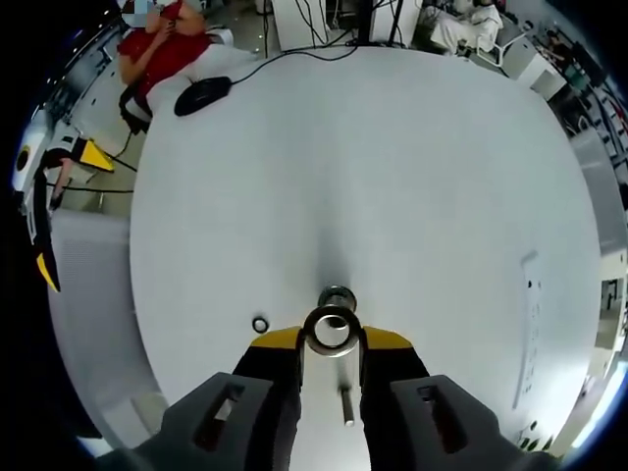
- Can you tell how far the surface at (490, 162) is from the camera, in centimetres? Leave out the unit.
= 21.9
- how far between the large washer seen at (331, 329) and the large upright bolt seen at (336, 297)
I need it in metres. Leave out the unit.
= 0.040
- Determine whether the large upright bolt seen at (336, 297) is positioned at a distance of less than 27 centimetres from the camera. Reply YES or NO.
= YES
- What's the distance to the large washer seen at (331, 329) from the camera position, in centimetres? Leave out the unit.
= 19.3
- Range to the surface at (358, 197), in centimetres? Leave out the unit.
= 21.7
